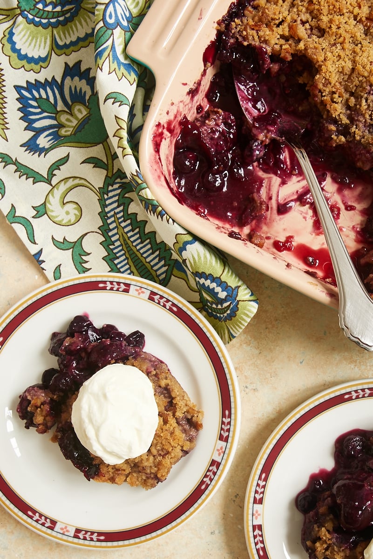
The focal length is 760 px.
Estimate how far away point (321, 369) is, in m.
0.535
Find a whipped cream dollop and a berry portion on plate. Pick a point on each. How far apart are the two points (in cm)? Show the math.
Whipped cream dollop: at (116, 413), depth ≈ 48.7 cm
Berry portion on plate: at (80, 369), depth ≈ 50.9 cm
Offset in the image plane ≈ 3.7 cm
Depth offset = 50.9 - 48.7 = 2.2 cm
Straight-line distance = √(offset in the image plane² + depth offset²) = √(3.7² + 2.2²) = 4.3 cm
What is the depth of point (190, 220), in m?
0.473
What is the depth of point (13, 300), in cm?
53.9
